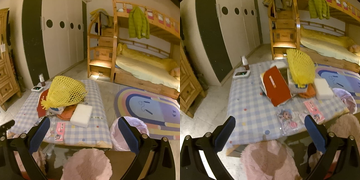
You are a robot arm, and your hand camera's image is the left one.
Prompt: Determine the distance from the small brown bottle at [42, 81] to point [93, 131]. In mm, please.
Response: 482

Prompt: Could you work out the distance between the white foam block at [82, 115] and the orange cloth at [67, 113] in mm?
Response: 65

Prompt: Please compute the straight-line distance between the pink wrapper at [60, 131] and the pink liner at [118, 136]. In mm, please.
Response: 445

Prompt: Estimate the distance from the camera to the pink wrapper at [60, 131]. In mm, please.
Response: 280

